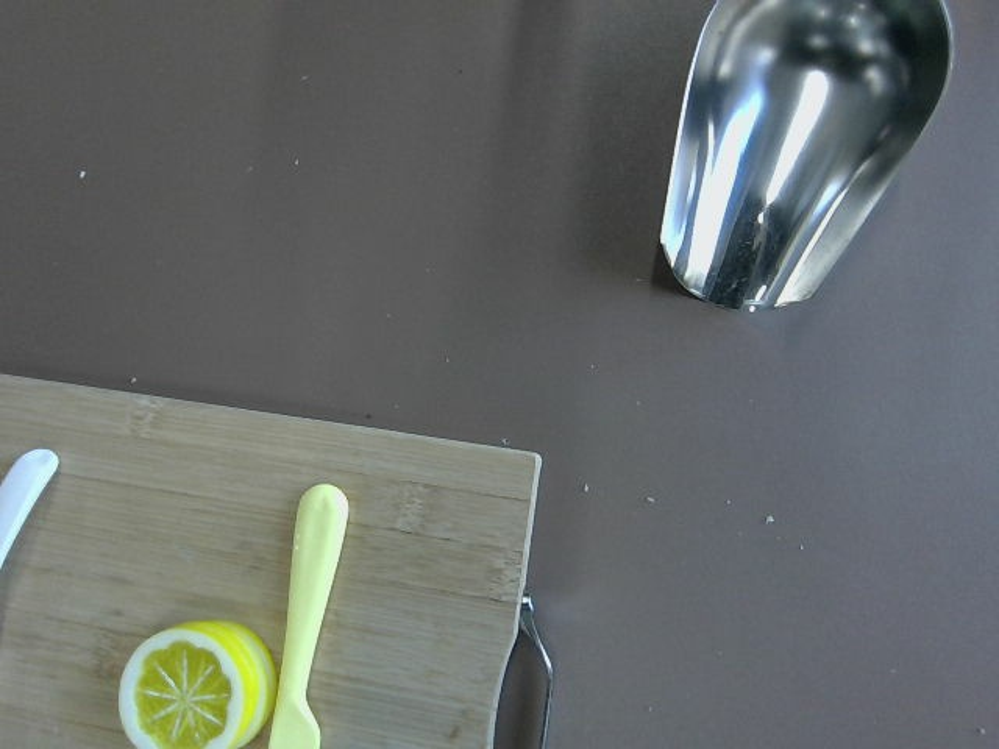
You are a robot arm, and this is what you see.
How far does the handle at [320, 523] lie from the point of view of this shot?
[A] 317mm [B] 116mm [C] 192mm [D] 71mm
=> A
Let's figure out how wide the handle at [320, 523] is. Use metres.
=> 0.018m
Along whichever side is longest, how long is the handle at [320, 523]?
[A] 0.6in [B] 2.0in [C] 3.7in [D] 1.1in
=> C
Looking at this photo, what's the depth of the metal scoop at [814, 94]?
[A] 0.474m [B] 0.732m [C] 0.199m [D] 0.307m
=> D
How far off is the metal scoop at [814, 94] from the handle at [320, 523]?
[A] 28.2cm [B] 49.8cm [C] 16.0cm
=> A
